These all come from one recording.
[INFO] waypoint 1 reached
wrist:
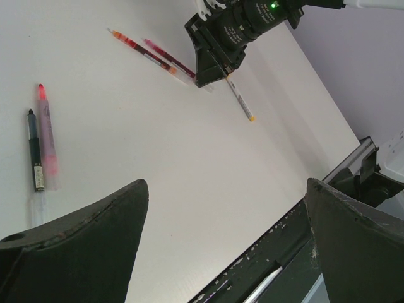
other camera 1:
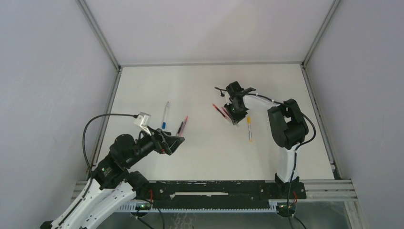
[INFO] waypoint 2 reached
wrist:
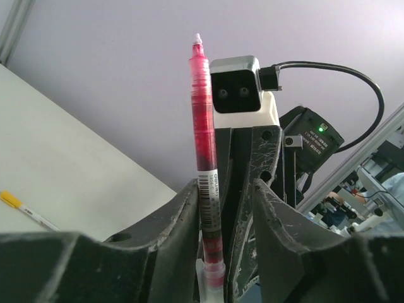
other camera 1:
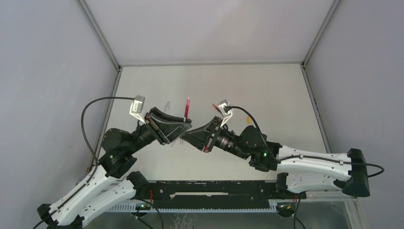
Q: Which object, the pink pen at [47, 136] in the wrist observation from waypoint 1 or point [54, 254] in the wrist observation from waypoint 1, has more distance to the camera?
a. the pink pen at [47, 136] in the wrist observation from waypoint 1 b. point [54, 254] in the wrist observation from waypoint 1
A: a. the pink pen at [47, 136] in the wrist observation from waypoint 1
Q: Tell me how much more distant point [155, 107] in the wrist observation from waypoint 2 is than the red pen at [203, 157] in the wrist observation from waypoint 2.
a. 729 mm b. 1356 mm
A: a. 729 mm
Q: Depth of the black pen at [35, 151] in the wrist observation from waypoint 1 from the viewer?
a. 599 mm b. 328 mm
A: b. 328 mm
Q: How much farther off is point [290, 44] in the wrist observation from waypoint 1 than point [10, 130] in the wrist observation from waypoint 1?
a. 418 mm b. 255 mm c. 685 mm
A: a. 418 mm
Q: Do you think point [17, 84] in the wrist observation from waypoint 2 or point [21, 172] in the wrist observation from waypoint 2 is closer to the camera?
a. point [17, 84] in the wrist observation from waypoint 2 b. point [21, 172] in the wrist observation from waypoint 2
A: b. point [21, 172] in the wrist observation from waypoint 2
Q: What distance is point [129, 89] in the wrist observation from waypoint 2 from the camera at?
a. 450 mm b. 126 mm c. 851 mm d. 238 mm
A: c. 851 mm
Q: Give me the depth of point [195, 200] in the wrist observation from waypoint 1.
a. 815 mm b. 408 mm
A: b. 408 mm
